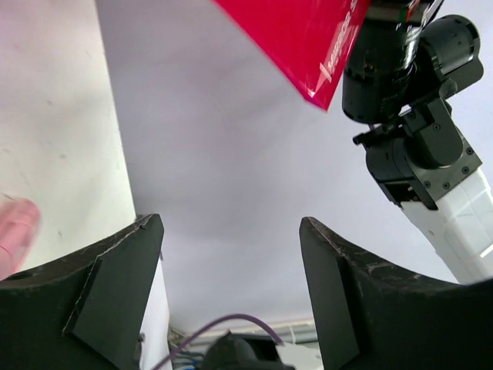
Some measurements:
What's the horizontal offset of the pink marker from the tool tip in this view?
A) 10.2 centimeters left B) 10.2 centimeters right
A
